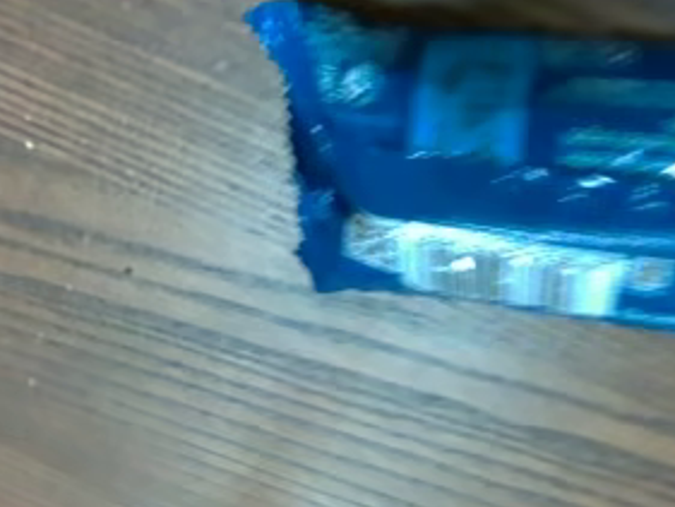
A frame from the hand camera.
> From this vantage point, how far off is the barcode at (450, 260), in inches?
5.7 inches
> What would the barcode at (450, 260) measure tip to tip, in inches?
2.0 inches
